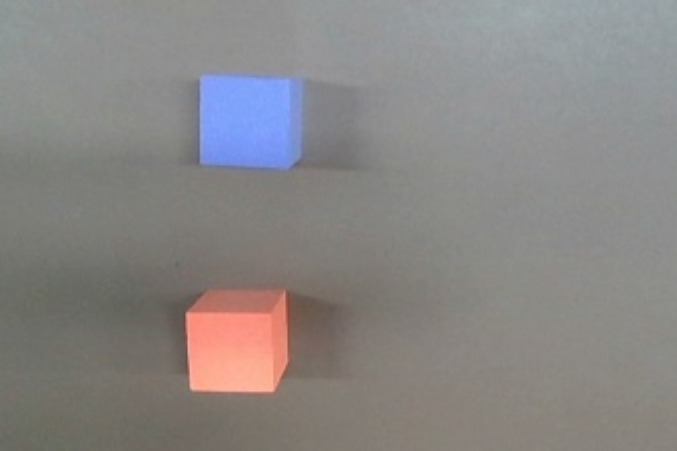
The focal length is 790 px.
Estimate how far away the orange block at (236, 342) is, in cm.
59.2
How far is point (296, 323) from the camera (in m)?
0.623
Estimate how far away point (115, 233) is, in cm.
60.8
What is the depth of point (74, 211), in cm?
60.4
